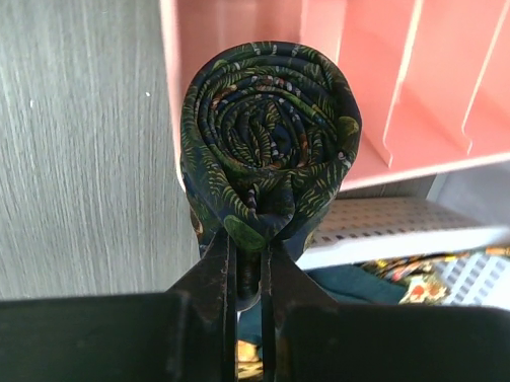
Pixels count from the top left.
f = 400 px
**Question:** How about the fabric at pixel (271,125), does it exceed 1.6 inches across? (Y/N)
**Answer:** Y

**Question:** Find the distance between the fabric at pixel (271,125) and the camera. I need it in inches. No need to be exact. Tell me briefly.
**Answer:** I'd say 6 inches.

